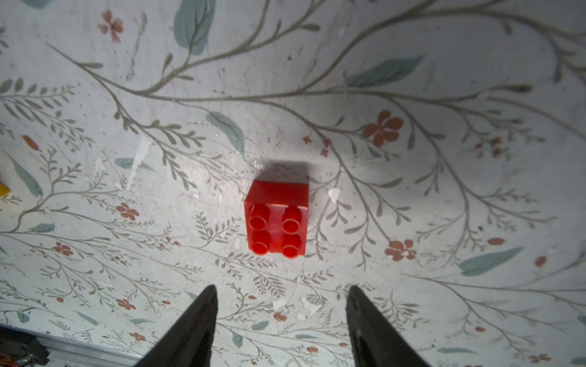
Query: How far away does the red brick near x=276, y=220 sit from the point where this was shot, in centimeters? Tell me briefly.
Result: Looking through the camera, the red brick near x=276, y=220 is about 10.2 centimeters away.
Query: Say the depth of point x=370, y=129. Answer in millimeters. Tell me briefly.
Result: Point x=370, y=129 lies at roughly 96 millimeters from the camera.
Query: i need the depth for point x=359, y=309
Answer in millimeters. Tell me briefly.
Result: The depth of point x=359, y=309 is 80 millimeters.
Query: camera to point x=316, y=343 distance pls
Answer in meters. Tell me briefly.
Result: Point x=316, y=343 lies at roughly 0.195 meters from the camera.
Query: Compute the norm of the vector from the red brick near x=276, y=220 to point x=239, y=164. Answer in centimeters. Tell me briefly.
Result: Point x=239, y=164 lies at a distance from the red brick near x=276, y=220 of about 3.5 centimeters.
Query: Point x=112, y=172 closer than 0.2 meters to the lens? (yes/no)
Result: yes
